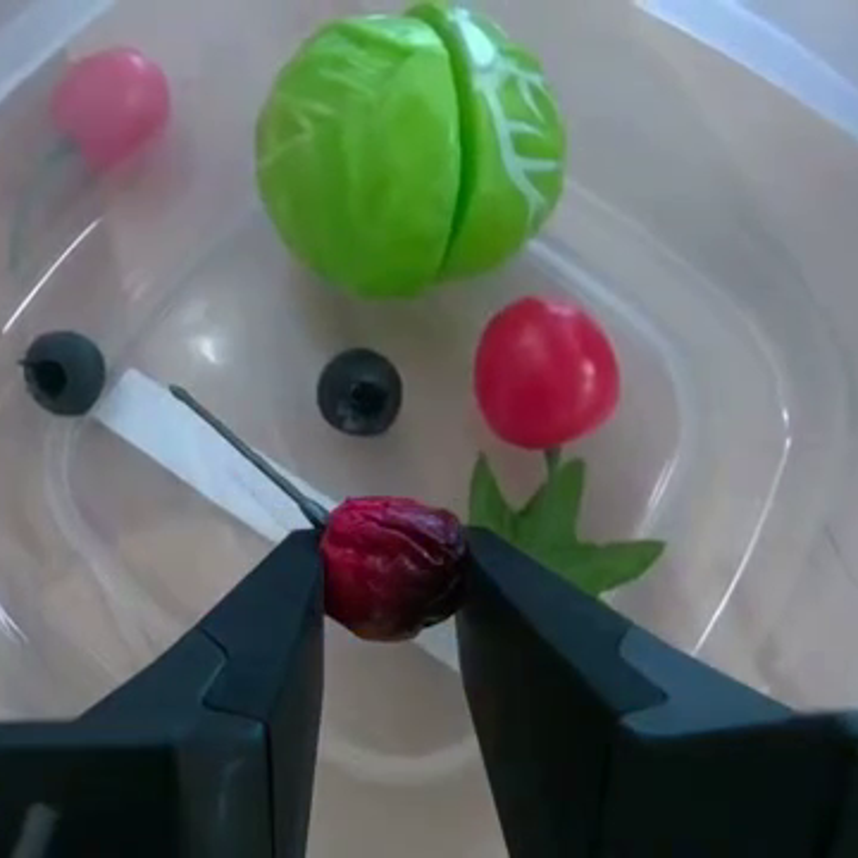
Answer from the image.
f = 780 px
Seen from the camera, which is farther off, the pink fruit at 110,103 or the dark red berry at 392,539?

My answer is the pink fruit.

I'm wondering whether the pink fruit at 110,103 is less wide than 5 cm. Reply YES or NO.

YES

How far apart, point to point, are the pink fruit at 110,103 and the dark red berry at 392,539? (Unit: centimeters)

It comes to 13.2 cm.

